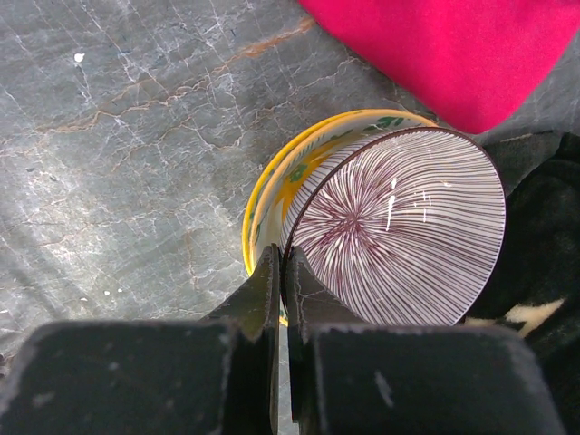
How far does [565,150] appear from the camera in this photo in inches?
10.06

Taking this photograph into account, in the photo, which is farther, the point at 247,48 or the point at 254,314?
the point at 247,48

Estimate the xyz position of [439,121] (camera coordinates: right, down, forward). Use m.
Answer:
(0.102, -0.066, 0.241)

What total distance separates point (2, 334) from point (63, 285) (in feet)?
0.153

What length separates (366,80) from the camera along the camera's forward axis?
0.707ft

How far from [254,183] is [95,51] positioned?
0.347 ft

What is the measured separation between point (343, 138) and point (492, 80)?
106 millimetres

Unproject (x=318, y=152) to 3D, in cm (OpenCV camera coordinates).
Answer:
(1.3, -2.9, 15.6)

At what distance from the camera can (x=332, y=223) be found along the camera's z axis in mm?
173

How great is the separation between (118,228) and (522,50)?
9.73 inches

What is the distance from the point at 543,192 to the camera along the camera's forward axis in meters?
0.246

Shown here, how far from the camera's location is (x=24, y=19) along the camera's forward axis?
15.9cm

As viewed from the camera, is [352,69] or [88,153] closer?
[88,153]

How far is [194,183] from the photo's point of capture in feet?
0.682

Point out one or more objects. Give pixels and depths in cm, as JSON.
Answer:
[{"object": "purple-striped bowl", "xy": [408, 236], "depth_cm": 18.0}, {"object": "pink cloth", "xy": [453, 46], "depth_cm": 18.5}, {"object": "yellow bowl", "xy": [276, 194], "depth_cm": 15.7}]

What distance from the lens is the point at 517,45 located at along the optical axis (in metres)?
0.189

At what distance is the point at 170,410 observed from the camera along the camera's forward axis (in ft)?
0.097

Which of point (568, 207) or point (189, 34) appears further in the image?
point (568, 207)
